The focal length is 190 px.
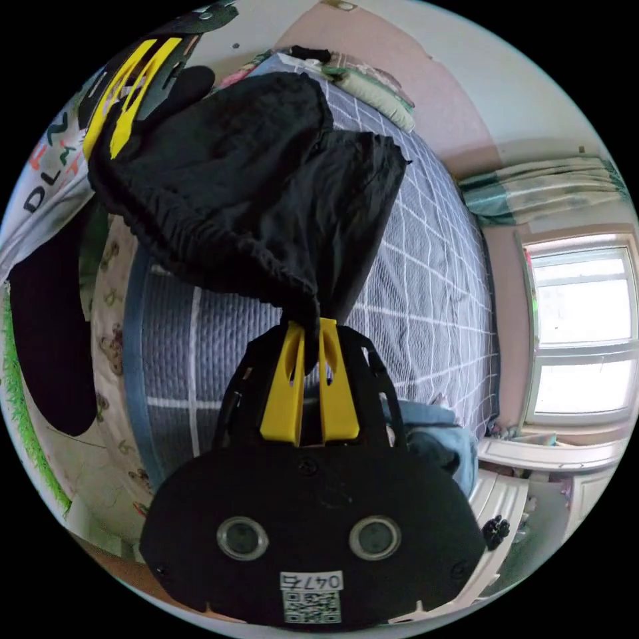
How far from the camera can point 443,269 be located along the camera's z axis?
0.63m

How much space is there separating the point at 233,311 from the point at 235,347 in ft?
0.17

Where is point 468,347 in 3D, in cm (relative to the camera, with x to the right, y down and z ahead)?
(74.0, 11.8, 76.3)

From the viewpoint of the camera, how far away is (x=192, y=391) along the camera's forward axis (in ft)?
0.68

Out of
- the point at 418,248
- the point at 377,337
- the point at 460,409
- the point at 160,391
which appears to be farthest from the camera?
the point at 460,409

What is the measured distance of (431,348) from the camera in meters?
0.53

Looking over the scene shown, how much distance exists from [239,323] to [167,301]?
10.7cm

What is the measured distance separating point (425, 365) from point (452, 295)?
14.75 inches

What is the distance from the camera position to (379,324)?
402 millimetres

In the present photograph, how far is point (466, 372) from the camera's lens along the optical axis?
736mm

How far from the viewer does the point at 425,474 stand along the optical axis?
4.0 cm

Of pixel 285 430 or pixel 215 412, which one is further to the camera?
pixel 215 412

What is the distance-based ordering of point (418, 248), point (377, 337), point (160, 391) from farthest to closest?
point (418, 248) > point (377, 337) > point (160, 391)

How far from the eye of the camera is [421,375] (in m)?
0.48

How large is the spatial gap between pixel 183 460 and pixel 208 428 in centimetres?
7.1

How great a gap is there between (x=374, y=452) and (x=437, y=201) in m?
1.07

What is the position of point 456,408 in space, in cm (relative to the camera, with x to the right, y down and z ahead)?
(60.5, 38.1, 66.0)

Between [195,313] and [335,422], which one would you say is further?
[195,313]

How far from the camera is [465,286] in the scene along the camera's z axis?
0.78 metres

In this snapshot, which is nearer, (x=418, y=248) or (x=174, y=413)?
(x=174, y=413)

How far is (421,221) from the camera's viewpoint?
1.829 ft

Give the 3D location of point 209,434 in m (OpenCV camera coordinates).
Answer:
(-0.161, 0.158, 0.211)

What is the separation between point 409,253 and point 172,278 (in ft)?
1.86
